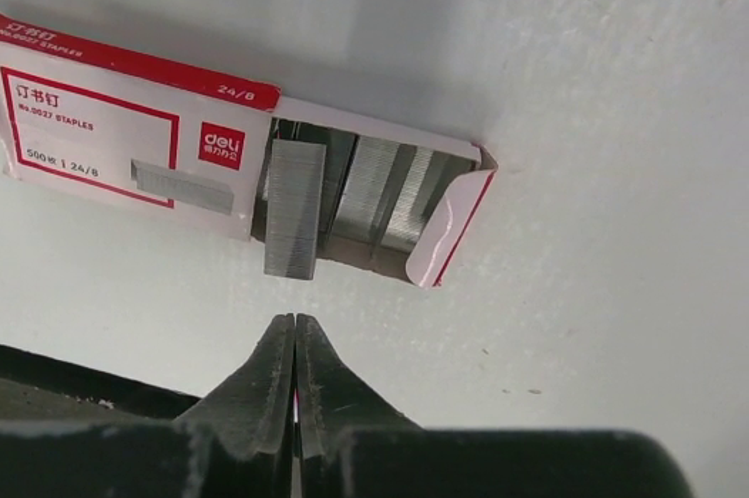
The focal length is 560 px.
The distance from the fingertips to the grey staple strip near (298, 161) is 4.5 centimetres.
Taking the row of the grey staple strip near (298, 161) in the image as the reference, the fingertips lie below it.
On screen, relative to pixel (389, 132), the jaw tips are lower.
